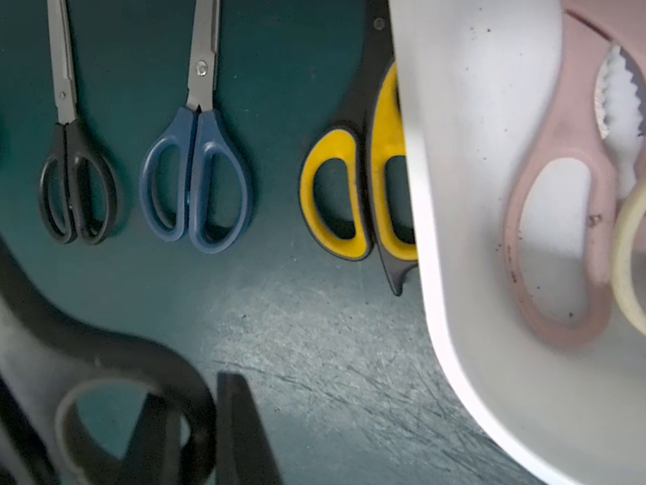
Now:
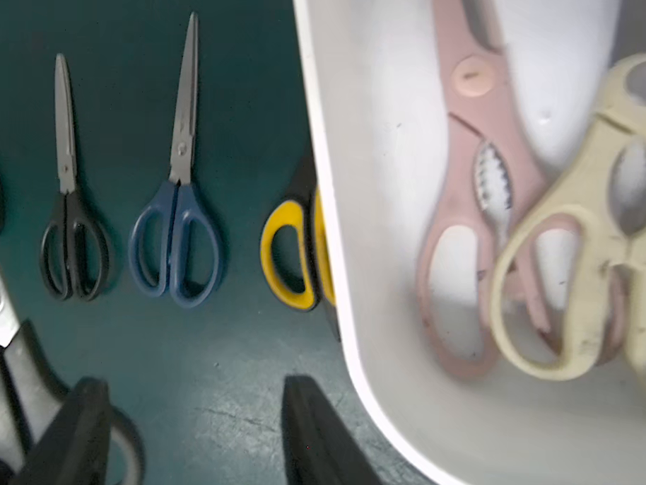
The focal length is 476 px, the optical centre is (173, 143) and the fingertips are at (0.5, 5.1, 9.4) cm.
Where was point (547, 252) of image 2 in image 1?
out of view
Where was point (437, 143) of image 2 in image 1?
[542, 52]
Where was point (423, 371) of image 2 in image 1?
[509, 335]
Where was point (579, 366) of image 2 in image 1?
out of view
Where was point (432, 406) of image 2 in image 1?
[523, 377]
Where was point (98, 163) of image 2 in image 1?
[101, 89]
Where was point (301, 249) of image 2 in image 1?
[352, 187]
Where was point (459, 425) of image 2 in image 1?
[553, 402]
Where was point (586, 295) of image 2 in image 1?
out of view
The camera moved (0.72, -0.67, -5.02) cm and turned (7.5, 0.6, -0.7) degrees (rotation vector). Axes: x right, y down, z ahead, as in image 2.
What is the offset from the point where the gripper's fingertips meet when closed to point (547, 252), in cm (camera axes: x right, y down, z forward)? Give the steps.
In image 1: out of view, so can't triangulate
Estimated depth ≈ 20.7 cm
Right of the camera ≈ 16.2 cm
Down from the camera ≈ 4.4 cm
From the fingertips = (right, down, depth) - fingertips = (16.2, 4.4, 20.7) - (0.5, 5.1, 9.4) = (15.7, -0.7, 11.3) cm
Between the fingers? no
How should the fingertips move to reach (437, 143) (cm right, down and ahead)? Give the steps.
In image 1: (542, 52)
Lens distortion: small
With the camera's turn undone = (542, 52) rotated by (-7.5, -0.6, 0.7) degrees = (529, 120)
Disparity in x = 529 - 437 = 92 px
Pixels from centre = 529 - 173 = 356 px
Depth = (focal length × move right - pixels from centre × move ahead) / disparity = (476 × 0.72 - 356 × (-5.02)) / 92 = (342.72 - (-1787.12)) / 92 = 2129.84 / 92 = 23.2 cm
Right of the camera = (x - centre x) × depth / focal length = (437 - 173) × 23.2 / 476 = 12.9 cm
Down from the camera = (y - centre y) × depth / focal length = (143 - 143) × 23.2 / 476 = 0.0 cm
From the fingertips = (right, down, depth) - fingertips = (12.9, 0.0, 23.2) - (0.5, 5.1, 9.4) = (12.4, -5.1, 13.8) cm
Between the fingers? no
